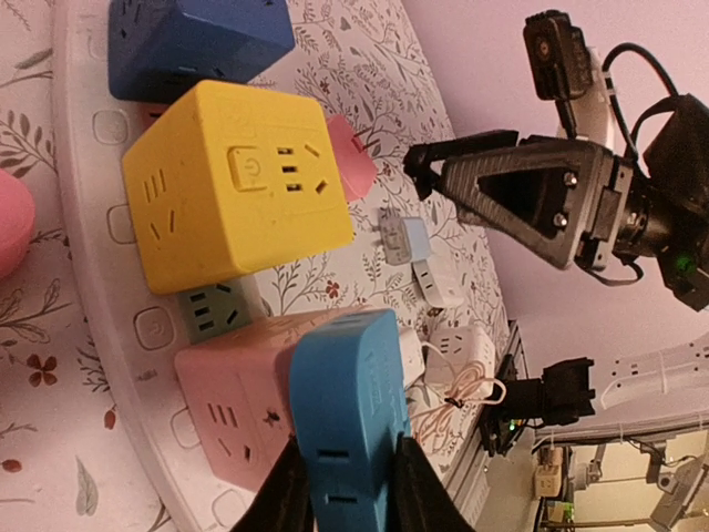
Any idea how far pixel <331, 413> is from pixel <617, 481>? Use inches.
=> 172.3 inches.
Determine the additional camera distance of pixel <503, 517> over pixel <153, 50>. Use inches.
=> 14.6 inches.
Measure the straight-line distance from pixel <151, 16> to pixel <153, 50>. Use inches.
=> 0.5 inches.
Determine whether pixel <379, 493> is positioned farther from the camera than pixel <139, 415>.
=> No.
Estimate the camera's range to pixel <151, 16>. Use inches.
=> 4.1 inches.
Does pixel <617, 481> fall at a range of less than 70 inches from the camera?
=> No.
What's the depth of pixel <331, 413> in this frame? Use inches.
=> 2.9 inches.
